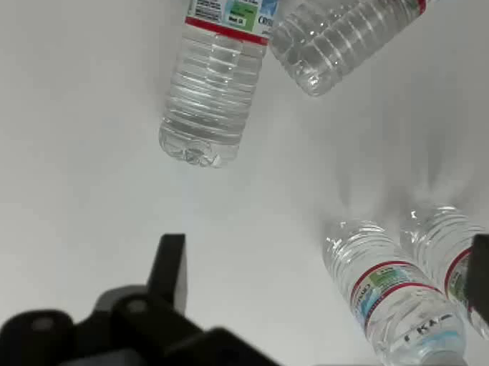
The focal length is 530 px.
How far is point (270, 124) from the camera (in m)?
0.46
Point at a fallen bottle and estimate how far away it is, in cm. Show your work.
Location: (220, 70)
Edge pixels: (182, 37), (264, 55)
Size in pixels = sqrt((264 - 182)**2 + (55 - 37)**2) = 84 px
Real size ~ 6.0 cm
Depth = focal length * real size / size in pixels = 530 * 6.0 / 84 = 37.9 cm
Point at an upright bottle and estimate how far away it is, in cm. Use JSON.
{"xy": [439, 241], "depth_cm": 44.4}
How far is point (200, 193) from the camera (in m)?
0.48
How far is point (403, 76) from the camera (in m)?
0.46
